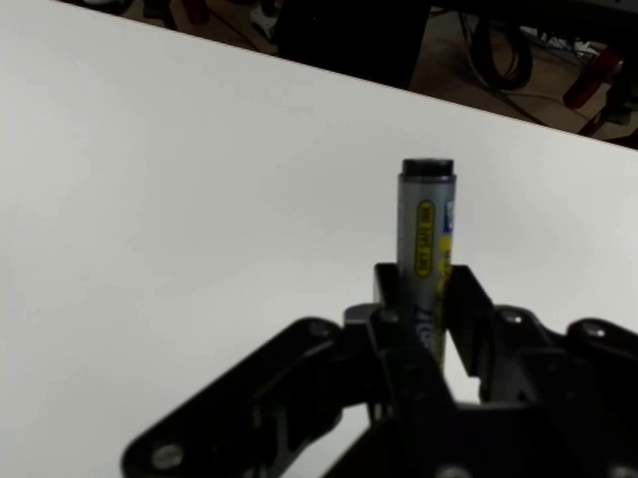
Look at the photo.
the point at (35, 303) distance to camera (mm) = 367
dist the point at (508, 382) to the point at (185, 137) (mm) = 357
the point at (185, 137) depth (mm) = 409
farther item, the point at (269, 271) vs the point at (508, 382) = point at (269, 271)
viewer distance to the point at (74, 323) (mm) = 363
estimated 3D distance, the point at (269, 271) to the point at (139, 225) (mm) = 108
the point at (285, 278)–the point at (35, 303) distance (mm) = 183
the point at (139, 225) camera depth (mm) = 385
